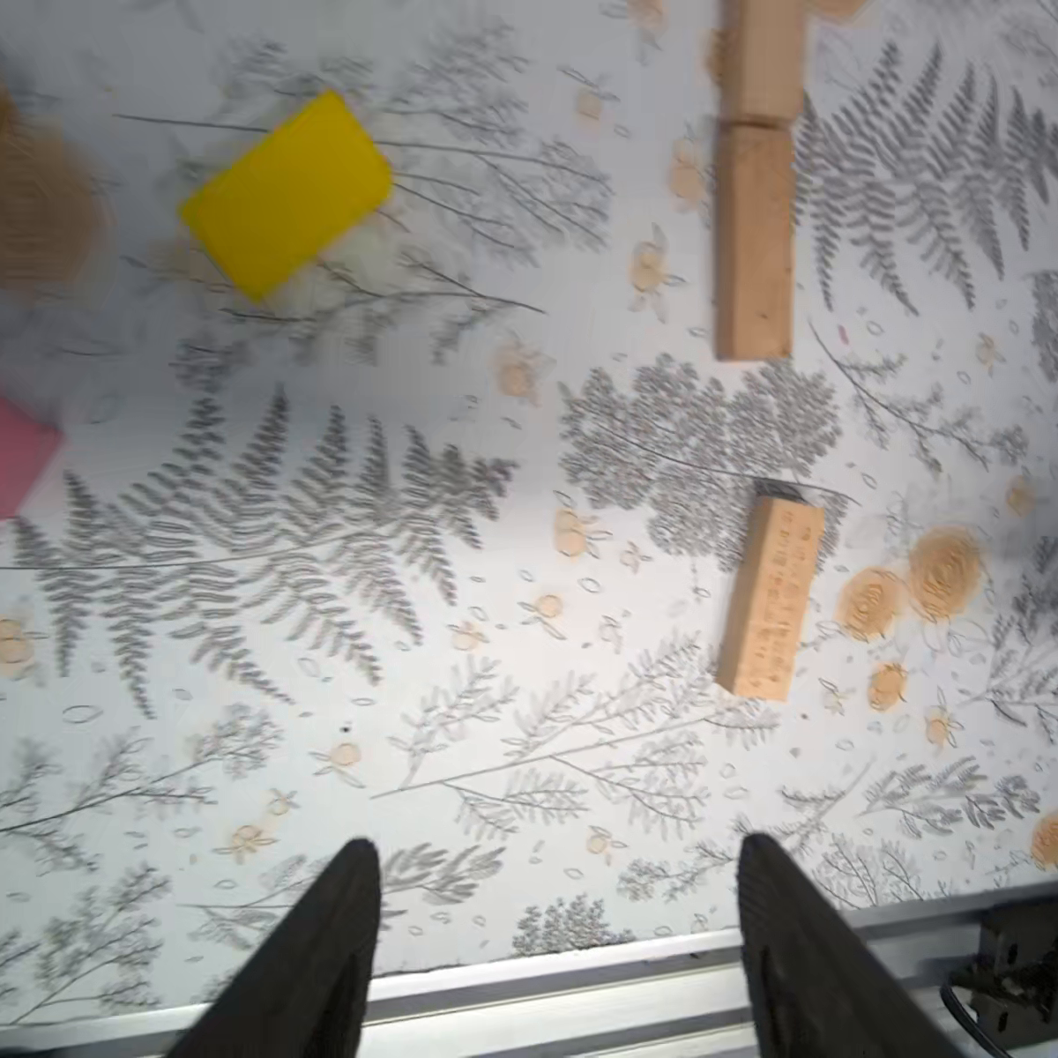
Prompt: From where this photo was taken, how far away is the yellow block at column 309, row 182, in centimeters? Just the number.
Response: 17.8

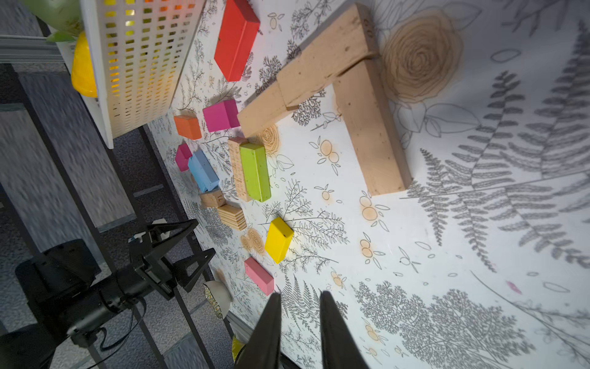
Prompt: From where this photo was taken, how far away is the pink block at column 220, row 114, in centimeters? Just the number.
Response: 24.1

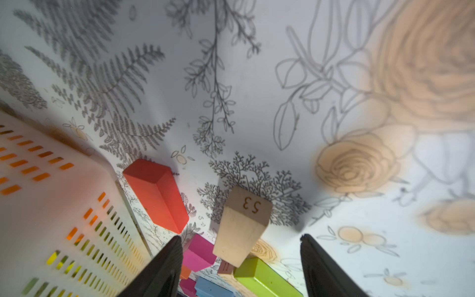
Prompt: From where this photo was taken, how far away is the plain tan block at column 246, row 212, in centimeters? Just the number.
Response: 9.1

